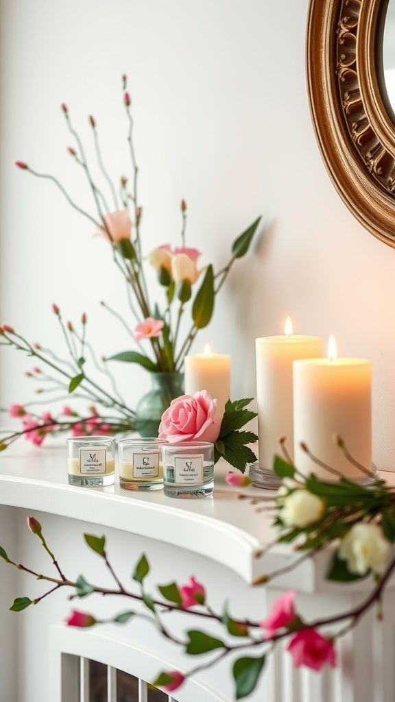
Let me know whether the clear glass candle holder near 140,464 exceeds 0.042 m in width.
yep
How long is the green leaf near 204,300?
0.08 m, roughly.
What is the true 3D distance from the glass vase near 158,402 to the white pillar candle near 278,389?
It comes to 0.25 m.
how long is the white pillar candle near 278,389 actually, not in the image
Roughly 0.16 m.
how long is the thing, the glass vase
around 0.09 m
The clear glass candle holder near 140,464 and the green leaf near 204,300: distance?
Around 0.27 m.
